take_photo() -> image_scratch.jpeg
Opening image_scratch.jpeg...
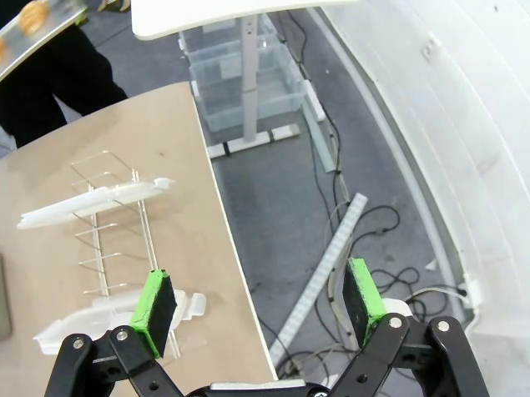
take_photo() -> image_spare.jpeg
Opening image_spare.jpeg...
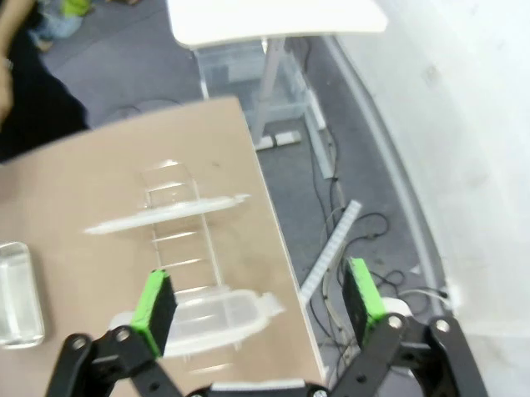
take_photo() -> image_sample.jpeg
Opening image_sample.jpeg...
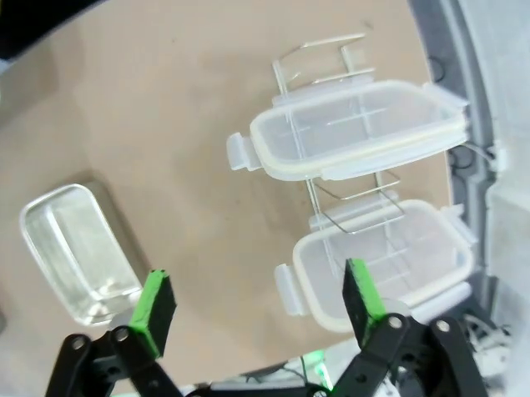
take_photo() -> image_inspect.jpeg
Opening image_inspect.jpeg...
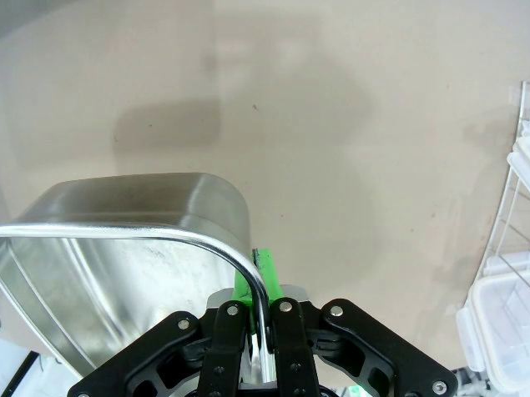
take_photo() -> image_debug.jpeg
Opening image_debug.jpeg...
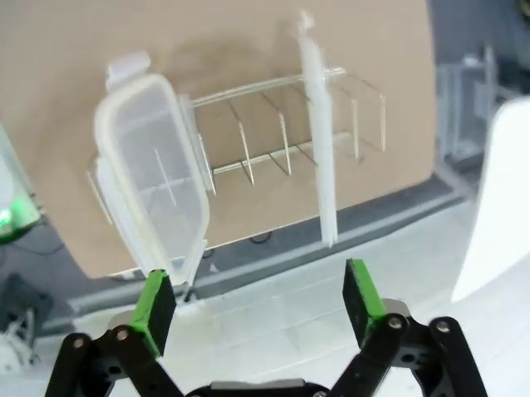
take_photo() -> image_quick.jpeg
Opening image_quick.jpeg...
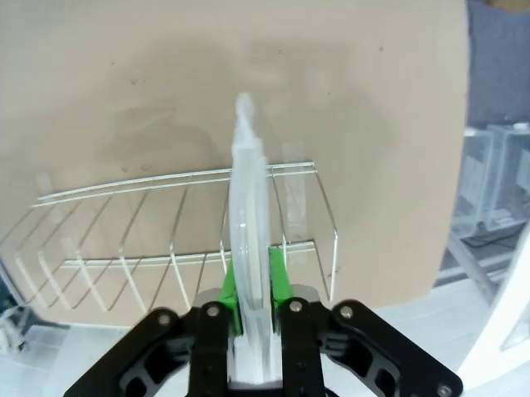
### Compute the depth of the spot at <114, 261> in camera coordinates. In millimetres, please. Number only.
308

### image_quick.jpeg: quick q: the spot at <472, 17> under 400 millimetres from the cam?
No

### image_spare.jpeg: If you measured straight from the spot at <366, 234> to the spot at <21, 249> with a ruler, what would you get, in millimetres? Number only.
1463

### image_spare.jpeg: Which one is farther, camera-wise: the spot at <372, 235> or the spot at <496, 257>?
spot at <372, 235>

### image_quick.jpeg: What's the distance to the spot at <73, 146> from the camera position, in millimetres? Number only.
251

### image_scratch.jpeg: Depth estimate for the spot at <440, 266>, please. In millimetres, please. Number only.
1339

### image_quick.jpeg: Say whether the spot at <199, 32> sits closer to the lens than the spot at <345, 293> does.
Yes

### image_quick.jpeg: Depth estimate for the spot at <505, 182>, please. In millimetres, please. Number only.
1210

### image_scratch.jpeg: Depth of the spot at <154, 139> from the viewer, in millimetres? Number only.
487

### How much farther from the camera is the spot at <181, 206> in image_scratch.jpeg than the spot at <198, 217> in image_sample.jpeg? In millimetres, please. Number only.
77

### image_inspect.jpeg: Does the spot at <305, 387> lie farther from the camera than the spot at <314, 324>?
No

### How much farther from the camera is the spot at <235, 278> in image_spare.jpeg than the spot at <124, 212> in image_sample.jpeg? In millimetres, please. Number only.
122

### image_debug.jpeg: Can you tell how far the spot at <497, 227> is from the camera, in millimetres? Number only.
621

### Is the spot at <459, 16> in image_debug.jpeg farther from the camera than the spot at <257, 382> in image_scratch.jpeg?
Yes

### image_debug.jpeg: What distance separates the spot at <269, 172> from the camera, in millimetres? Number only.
396

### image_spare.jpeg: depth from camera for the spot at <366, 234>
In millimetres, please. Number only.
1509

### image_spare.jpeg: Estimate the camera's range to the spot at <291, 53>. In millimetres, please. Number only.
1687

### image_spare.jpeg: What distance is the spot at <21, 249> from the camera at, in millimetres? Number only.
443

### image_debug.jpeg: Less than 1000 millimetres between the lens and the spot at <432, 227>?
No

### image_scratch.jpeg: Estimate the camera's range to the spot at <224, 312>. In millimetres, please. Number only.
406

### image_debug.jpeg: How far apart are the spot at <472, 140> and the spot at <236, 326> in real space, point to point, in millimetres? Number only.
1722

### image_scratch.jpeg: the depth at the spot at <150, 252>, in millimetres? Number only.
426

